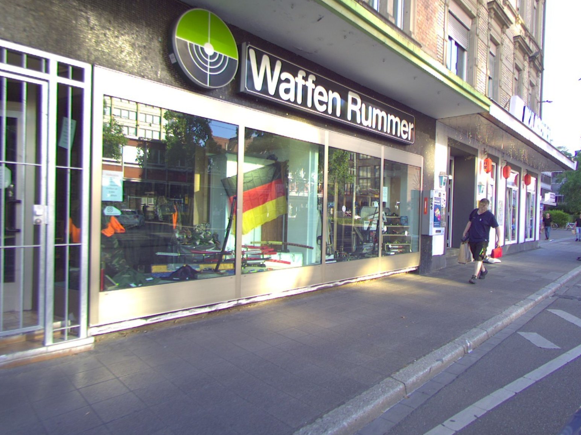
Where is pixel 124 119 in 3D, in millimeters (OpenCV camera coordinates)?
(-4118, -2341, 9368)

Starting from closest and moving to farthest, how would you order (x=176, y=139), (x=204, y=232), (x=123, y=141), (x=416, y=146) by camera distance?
1. (x=204, y=232)
2. (x=416, y=146)
3. (x=176, y=139)
4. (x=123, y=141)

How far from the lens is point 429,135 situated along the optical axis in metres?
8.82

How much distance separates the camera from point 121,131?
10860 millimetres

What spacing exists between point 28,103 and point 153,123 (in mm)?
6706

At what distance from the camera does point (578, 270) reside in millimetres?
10036

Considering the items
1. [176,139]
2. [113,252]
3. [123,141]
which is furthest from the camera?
[123,141]

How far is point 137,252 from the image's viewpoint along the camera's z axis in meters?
5.57

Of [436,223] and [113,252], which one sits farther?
[436,223]

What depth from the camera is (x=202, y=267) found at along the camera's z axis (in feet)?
16.9

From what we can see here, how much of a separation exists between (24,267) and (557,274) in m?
10.7

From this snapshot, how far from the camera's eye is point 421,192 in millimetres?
8632

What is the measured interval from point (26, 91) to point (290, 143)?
3.92 metres

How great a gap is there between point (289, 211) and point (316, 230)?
0.63m

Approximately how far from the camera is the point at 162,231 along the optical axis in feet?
19.1

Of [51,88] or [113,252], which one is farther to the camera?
[113,252]

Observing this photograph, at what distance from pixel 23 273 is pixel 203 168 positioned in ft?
10.7

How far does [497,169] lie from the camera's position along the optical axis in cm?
1283

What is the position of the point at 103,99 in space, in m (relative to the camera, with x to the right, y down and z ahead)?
(-1.86, -1.13, 3.75)

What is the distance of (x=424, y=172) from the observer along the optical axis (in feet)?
28.5

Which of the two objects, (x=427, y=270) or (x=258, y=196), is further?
(x=427, y=270)

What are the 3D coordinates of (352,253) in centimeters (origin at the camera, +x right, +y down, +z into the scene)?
(125, 70, 753)

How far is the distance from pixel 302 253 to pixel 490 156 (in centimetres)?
905
